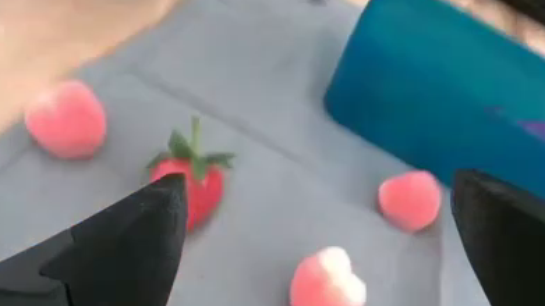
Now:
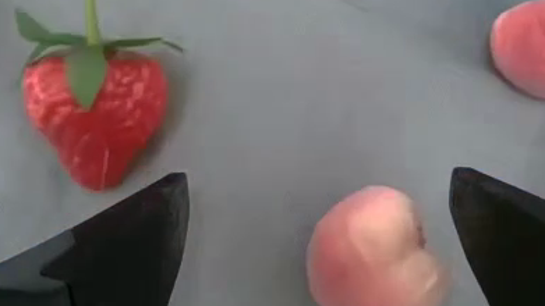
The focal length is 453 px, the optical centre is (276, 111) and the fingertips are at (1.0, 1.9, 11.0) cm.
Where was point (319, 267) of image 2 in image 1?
[299, 285]
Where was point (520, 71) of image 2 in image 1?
[392, 212]
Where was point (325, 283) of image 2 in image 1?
[302, 294]
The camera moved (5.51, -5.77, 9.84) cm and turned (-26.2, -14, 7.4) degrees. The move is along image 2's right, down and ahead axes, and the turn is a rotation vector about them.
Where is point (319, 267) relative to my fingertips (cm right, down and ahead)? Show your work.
Same point in image 1: (299, 285)
Lens distortion: small
With the camera's turn undone = (299, 285) rotated by (26.2, 14, -7.4) degrees = (419, 61)
Shift in y = 61 - 267 = -206 px
Pixels from centre = 61 - 111 = -50 px
Depth = (focal length * move down - pixels from centre * move ahead) / shift = (453 * (-5.77) - (-50) * 9.84) / (-206) = (-2613.81 - (-492)) / (-206) = -2121.81 / (-206) = 10.3 cm
Right of the camera = (x - centre x) * depth / focal length = (319 - 276) * 10.3 / 453 = 1.0 cm
Down from the camera = (y - centre y) * depth / focal length = (267 - 111) * 10.3 / 453 = 3.5 cm
From the fingertips = (right, down, depth) - fingertips = (1.0, 3.5, 10.3) - (1.0, 1.9, 11.0) = (0.0, 1.6, -0.7) cm
Would closing now pinch that exact spot? maybe
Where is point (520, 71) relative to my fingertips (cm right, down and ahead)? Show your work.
Same point in image 1: (392, 212)
Lens distortion: small
With the camera's turn undone = (392, 212) rotated by (26.2, 14, -7.4) degrees = (524, -26)
Shift in y = -26 - 71 = -97 px
Pixels from centre = -26 - 111 = -137 px
Depth = (focal length * move down - pixels from centre * move ahead) / shift = (453 * (-5.77) - (-137) * 9.84) / (-97) = (-2613.81 - (-1348.08)) / (-97) = -1265.73 / (-97) = 13.0 cm
Right of the camera = (x - centre x) * depth / focal length = (520 - 276) * 13.0 / 453 = 7.0 cm
Down from the camera = (y - centre y) * depth / focal length = (71 - 111) * 13.0 / 453 = -1.1 cm
From the fingertips = (right, down, depth) - fingertips = (7.0, -1.1, 13.0) - (1.0, 1.9, 11.0) = (6.0, -3.0, 2.0) cm
Would closing now pinch that exact spot? no
